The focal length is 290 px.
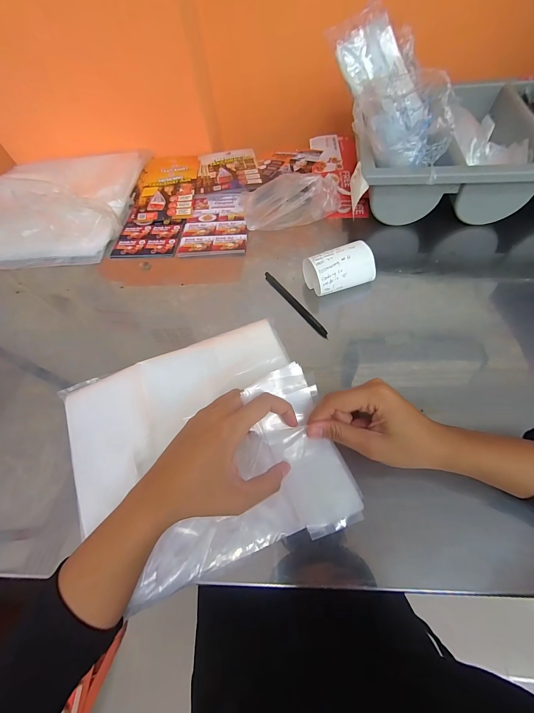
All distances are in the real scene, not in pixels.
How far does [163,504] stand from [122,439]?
4.07 inches

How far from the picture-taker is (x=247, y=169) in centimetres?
57.2

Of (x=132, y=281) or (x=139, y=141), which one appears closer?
(x=132, y=281)

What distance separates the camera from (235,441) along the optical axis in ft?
0.77

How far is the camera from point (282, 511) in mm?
260

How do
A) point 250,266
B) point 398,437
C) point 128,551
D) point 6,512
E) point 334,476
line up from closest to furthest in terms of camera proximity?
point 128,551, point 398,437, point 334,476, point 6,512, point 250,266

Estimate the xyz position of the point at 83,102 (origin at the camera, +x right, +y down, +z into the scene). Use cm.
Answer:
(-42.8, -59.2, 67.8)

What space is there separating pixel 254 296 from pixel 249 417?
216 millimetres

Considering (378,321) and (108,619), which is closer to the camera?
(108,619)

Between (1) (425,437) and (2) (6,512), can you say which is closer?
(1) (425,437)

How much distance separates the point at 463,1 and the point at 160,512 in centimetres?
101.4

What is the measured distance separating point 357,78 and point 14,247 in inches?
24.28

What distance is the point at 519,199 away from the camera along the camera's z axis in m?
0.41

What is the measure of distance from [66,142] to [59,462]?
789 mm

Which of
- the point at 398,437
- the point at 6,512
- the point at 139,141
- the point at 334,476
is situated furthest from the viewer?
the point at 139,141

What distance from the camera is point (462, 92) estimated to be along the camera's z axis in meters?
0.53

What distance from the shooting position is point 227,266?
0.44 m

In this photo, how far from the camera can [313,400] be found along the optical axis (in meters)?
0.27

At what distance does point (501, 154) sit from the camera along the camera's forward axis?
0.40 m

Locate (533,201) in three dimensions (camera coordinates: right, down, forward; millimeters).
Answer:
(397, -231, 433)

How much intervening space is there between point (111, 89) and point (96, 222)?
0.46m

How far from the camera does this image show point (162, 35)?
2.154 feet

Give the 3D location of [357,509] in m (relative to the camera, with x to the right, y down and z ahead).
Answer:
(0.080, 0.135, 0.256)
